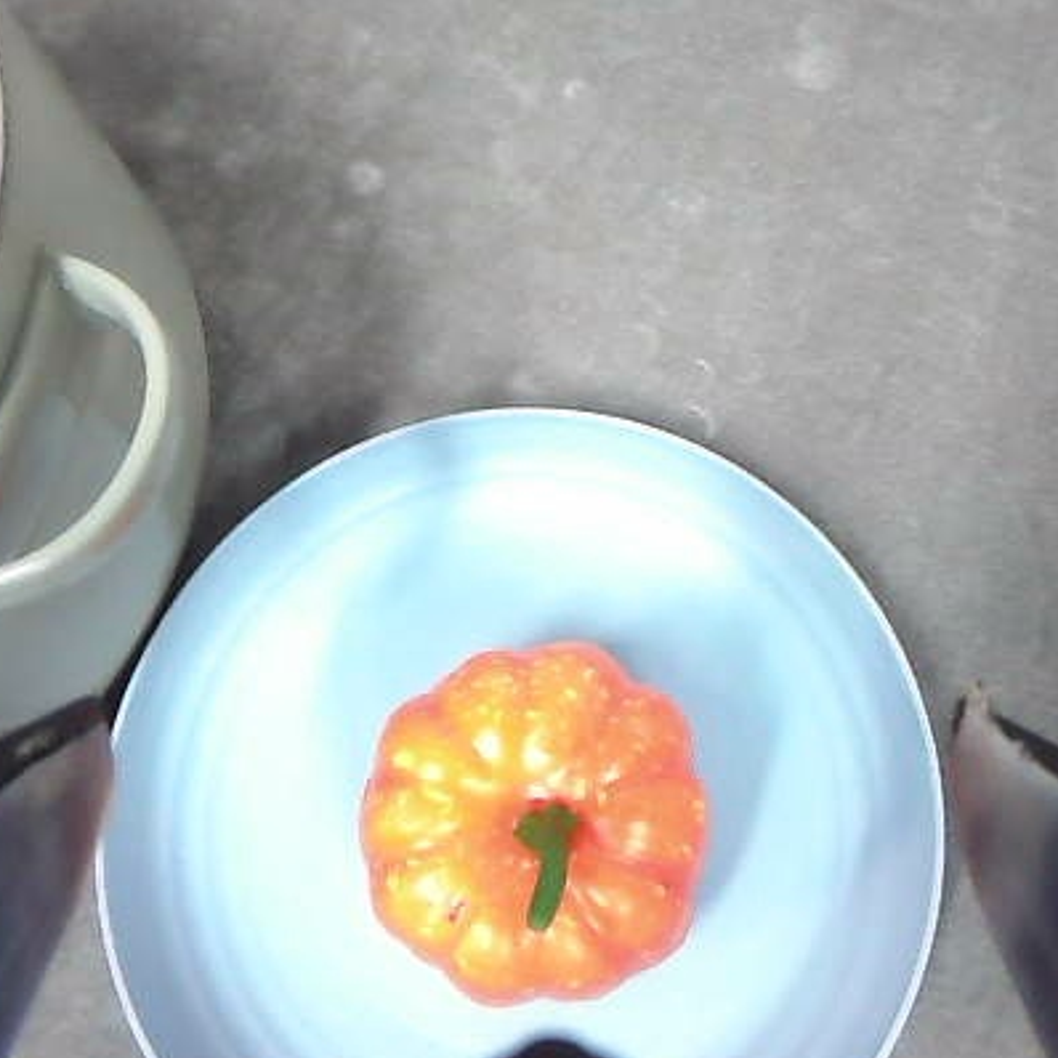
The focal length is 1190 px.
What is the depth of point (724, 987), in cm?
29.0
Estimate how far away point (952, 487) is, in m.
0.329
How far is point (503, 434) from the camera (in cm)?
32.0
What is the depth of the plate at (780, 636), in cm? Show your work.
Physical span ≈ 15.7 cm
Edges: (522, 410), (522, 1043)
Span in pixels = 1043 - 410 = 633 px
Depth = focal length × physical span / span in pixels = 1190 × 15.7 / 633 = 29.5 cm
